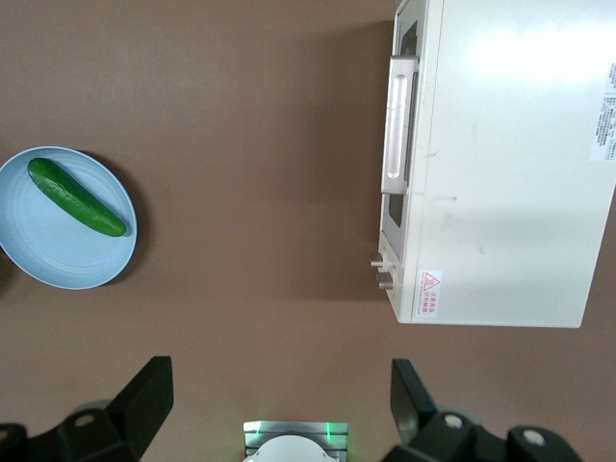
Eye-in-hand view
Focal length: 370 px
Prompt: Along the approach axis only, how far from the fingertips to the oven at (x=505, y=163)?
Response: 22.0 cm

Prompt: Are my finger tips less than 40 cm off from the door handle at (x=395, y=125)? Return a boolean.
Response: true

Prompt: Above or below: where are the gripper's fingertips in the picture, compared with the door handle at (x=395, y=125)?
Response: below

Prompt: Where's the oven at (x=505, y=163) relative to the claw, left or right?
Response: right

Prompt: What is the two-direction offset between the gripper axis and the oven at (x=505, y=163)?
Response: right by 19.7 cm; up by 9.3 cm

